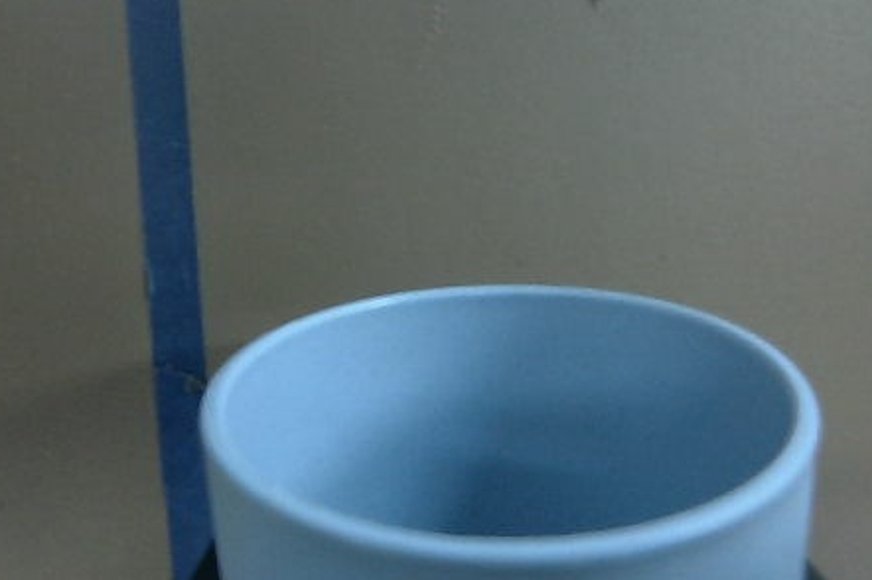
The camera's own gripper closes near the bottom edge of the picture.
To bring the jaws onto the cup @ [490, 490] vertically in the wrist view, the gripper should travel 1.1 centimeters up.
